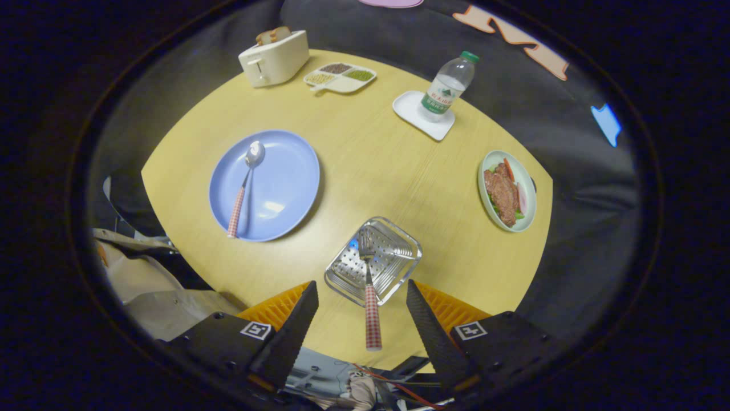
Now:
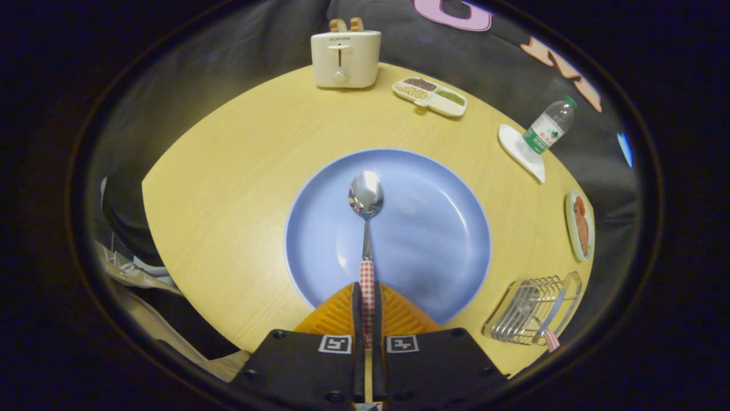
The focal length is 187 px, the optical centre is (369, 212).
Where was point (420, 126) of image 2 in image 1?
[315, 106]
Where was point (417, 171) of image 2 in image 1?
[285, 143]
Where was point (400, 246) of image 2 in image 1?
[265, 191]
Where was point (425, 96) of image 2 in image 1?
[329, 80]
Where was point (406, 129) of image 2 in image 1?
[298, 112]
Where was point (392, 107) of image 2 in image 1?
[299, 94]
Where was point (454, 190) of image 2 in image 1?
[306, 153]
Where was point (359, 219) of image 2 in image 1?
[248, 176]
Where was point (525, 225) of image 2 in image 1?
[390, 178]
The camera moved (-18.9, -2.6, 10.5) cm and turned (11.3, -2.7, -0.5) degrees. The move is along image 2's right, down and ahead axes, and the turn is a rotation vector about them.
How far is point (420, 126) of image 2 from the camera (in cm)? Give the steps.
Match in image 1: (315, 106)
Lens distortion: too large to triangulate
Estimated depth ≈ 26.8 cm
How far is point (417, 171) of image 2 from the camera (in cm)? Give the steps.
Match in image 1: (285, 143)
Lens distortion: too large to triangulate
Estimated depth ≈ 20.9 cm
